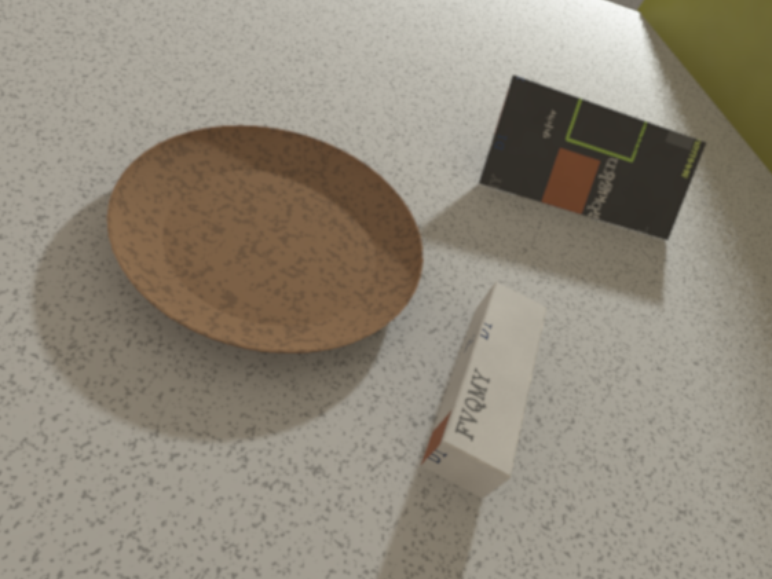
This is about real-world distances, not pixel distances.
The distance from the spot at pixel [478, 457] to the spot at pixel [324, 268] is 12.5 centimeters.
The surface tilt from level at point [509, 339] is 0°.
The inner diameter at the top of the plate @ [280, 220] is 15.6 centimeters.
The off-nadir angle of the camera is 43°.
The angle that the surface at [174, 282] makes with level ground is 20°.
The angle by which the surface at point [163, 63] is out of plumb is 90°.
